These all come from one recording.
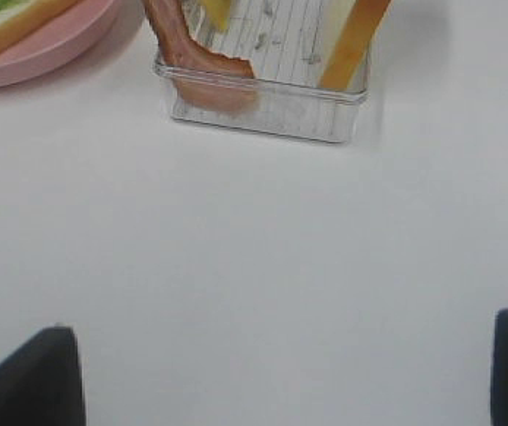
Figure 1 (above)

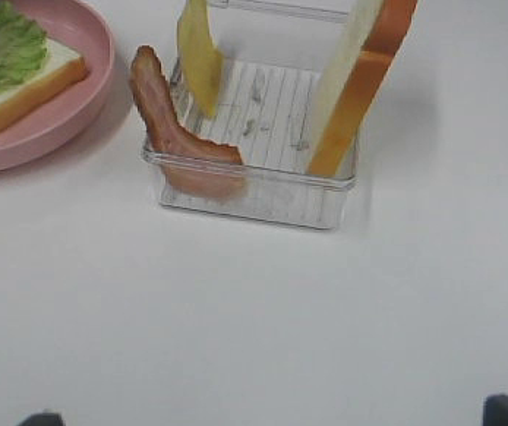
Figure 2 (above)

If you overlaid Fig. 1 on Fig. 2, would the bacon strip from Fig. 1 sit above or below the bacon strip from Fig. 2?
above
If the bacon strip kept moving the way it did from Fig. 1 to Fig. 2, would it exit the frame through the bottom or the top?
the bottom
